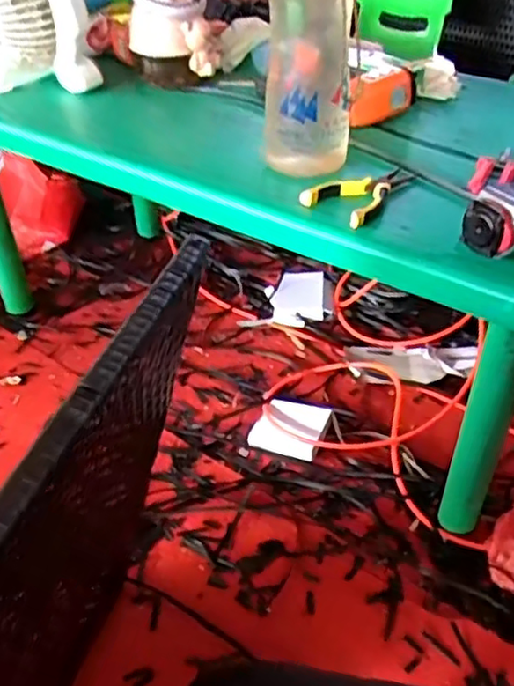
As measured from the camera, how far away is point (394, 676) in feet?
2.70

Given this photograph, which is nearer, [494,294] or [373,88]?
[494,294]

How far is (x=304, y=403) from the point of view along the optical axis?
48.07 inches

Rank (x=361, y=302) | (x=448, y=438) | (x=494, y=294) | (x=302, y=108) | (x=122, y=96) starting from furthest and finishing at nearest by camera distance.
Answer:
1. (x=361, y=302)
2. (x=448, y=438)
3. (x=122, y=96)
4. (x=302, y=108)
5. (x=494, y=294)

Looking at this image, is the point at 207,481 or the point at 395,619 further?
the point at 207,481

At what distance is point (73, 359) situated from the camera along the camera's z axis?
4.637 ft

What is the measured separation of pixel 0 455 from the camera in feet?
3.91

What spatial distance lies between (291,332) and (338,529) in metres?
0.56

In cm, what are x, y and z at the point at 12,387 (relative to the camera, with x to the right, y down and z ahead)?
(-48.6, 9.2, 132.7)

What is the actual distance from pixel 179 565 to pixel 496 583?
475 mm

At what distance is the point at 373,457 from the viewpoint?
1.14 m

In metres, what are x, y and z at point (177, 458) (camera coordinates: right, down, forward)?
(-0.140, 0.204, 1.147)

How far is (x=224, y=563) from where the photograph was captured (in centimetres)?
97.6

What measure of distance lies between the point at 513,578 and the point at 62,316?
1.13 metres

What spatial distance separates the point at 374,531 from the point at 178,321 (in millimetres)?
508

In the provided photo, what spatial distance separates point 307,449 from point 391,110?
0.56 m

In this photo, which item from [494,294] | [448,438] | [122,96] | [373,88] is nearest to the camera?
[494,294]

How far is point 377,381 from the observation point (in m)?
1.31

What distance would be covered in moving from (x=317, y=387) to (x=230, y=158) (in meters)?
0.47

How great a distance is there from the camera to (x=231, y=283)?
1.64 m

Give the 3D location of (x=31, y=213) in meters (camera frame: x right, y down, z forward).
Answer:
(-0.570, -0.322, 1.738)

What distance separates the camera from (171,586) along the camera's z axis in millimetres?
949

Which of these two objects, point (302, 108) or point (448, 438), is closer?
point (302, 108)
